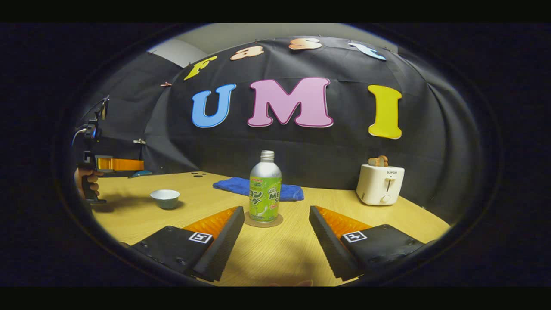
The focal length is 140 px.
Let me know the depth of pixel (314, 85). A rough figure will do. Say it as you would aloud.
fifty-two centimetres

am i right that pixel (213, 160) is further from camera than pixel (280, 106)
yes

Estimate the camera's range to pixel (344, 65). A rough figure will do. Say it as you would aloud.
forty-six centimetres

